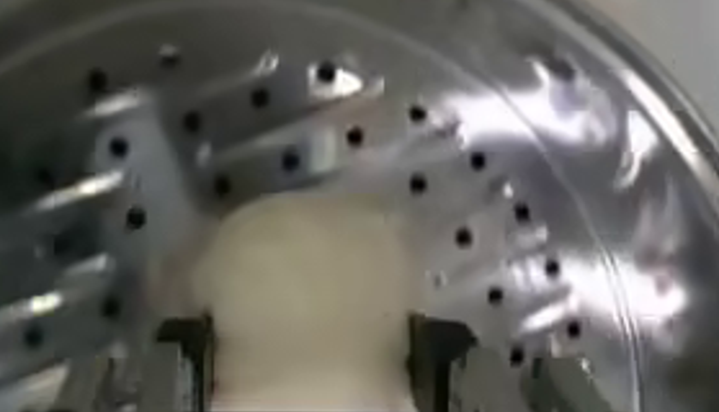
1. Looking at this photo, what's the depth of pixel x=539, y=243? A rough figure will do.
approx. 30 cm
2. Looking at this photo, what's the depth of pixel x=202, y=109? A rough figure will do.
approx. 27 cm
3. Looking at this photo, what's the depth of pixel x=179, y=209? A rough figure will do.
approx. 28 cm
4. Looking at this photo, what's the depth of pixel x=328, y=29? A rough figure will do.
approx. 27 cm
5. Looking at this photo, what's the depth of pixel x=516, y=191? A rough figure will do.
approx. 29 cm
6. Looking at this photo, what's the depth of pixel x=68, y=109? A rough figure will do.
approx. 26 cm
